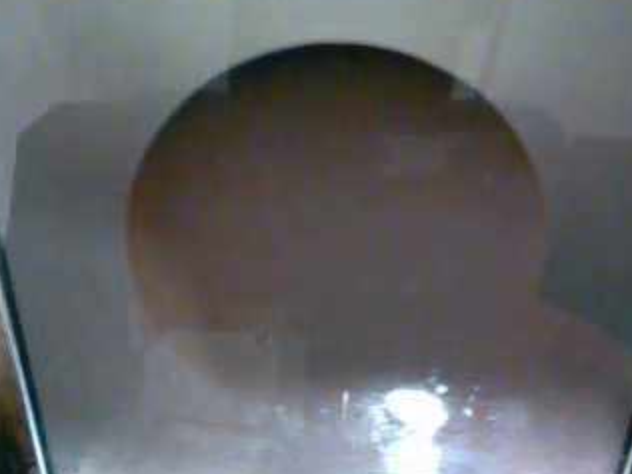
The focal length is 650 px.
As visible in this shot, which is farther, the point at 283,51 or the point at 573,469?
the point at 573,469

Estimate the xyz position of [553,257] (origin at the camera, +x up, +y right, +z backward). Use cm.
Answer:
(-0.2, 2.9, -8.1)

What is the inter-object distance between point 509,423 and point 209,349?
0.141ft

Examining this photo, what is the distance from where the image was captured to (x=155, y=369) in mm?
87

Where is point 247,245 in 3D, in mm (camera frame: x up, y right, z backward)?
(-1, -8, -79)

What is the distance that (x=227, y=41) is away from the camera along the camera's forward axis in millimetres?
69

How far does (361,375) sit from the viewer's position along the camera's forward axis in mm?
88

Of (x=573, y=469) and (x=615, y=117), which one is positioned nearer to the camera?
(x=615, y=117)

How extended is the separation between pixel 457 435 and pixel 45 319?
5.8 centimetres

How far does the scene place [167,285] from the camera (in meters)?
0.08

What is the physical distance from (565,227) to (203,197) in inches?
1.72

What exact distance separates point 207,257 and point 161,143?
0.050ft

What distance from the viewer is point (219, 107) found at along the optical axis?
7.2 cm

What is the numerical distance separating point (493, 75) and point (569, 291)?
1.18 inches

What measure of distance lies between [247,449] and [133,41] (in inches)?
2.25

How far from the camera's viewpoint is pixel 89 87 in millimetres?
71

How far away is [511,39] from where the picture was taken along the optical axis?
0.07 meters

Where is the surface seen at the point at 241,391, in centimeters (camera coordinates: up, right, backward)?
(-2.1, -1.0, -8.8)

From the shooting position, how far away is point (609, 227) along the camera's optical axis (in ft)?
0.26

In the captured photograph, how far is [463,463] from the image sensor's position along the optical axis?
9.4cm

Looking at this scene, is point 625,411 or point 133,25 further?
point 625,411
